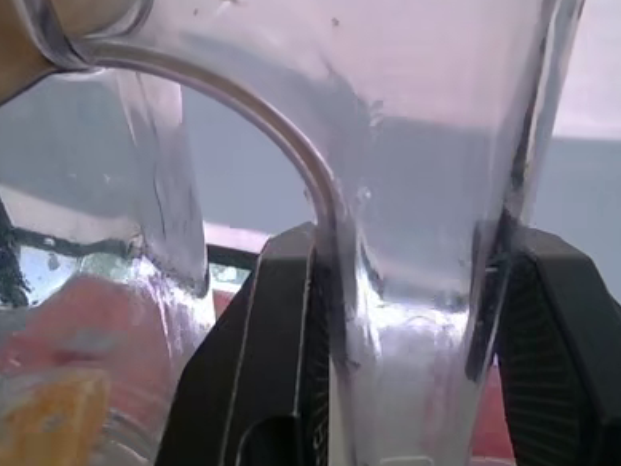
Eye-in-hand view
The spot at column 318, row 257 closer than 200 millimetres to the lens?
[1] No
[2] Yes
2
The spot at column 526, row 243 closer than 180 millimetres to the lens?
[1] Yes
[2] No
1
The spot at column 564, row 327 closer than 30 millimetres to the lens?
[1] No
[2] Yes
1
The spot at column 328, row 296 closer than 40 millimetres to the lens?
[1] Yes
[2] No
2
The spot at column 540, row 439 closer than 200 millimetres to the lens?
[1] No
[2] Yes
2
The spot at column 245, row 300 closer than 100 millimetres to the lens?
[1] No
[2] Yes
2
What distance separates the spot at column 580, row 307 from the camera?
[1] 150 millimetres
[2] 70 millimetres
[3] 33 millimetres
2
